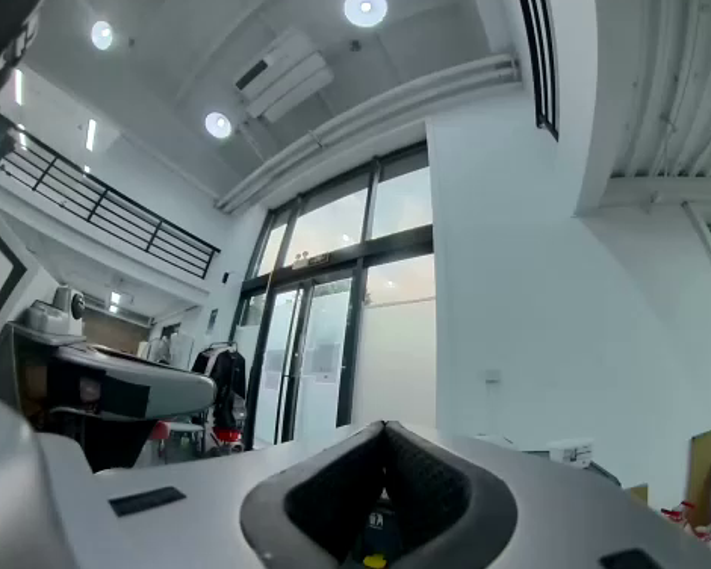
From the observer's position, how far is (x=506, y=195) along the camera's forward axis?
164.7 cm

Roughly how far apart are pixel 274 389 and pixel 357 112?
3995mm

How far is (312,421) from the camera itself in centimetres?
213.5

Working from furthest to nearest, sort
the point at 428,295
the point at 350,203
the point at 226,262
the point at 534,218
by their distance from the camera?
the point at 226,262
the point at 350,203
the point at 428,295
the point at 534,218

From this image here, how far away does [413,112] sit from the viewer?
292.7cm

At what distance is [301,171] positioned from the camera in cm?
394.6

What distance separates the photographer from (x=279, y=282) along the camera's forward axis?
3.322m

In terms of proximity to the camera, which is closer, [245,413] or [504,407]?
[504,407]

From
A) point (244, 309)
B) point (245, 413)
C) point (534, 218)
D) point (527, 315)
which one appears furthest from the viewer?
point (244, 309)

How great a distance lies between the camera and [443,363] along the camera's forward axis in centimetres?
140.3

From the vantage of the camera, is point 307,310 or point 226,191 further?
point 226,191

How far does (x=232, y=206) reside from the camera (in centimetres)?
495.5

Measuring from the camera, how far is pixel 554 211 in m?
1.358

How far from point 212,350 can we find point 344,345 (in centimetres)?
192.7

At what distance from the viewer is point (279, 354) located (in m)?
2.775

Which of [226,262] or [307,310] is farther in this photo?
[226,262]

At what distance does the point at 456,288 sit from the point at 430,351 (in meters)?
0.601

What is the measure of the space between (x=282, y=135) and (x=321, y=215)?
7.252ft

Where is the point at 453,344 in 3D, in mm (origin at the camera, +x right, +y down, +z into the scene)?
(660, 402, 1427)

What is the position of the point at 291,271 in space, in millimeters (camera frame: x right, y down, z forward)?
(-901, -187, 3215)

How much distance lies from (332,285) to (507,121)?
2.801 meters

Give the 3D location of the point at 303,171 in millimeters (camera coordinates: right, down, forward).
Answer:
(-943, -1990, 3912)

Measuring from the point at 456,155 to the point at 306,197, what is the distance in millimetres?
2828
